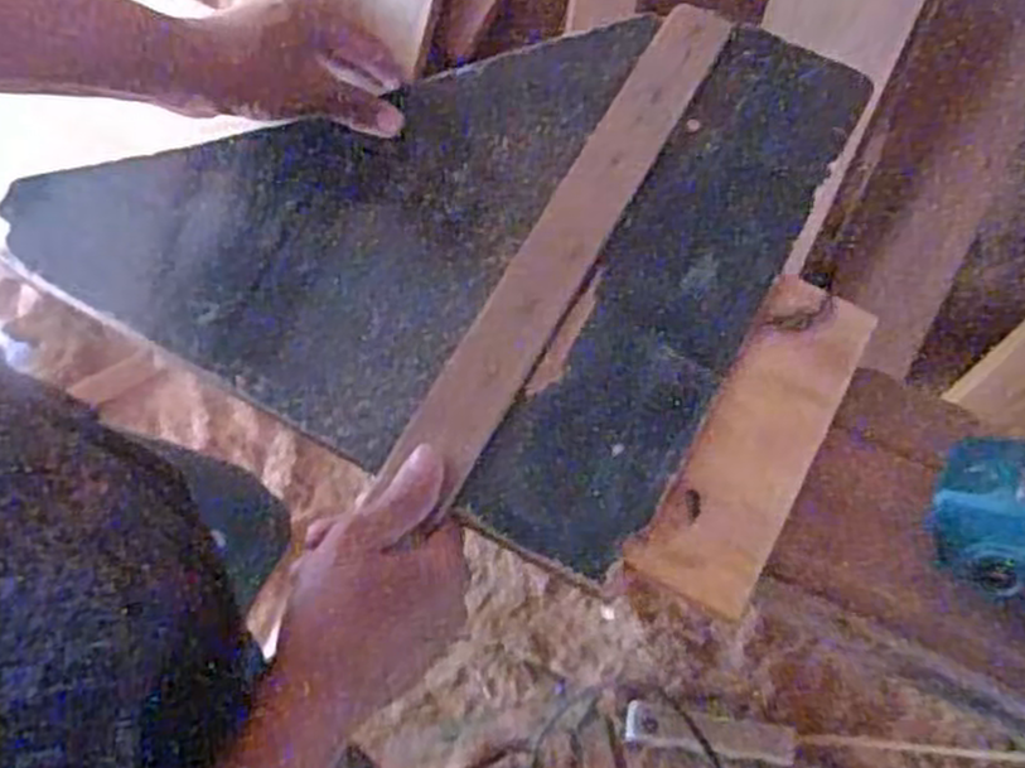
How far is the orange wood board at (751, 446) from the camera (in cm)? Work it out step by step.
Endpoints: (827, 294), (677, 594)
Actual size: about 18.0 cm
Size in pixels = sqrt((827 - 677)^2 + (594 - 294)^2) = 335 px
Focal length: about 950 px
Distance from the camera = focal length * actual size / size in pixels = 950 * 18.0 / 335 = 51.0 cm
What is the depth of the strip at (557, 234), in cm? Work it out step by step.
Endpoints: (678, 7), (375, 495)
Actual size: about 33.4 cm
Size in pixels = sqrt((678 - 375)^2 + (495 - 7)^2) = 574 px
Distance from the camera = focal length * actual size / size in pixels = 950 * 33.4 / 574 = 55.3 cm
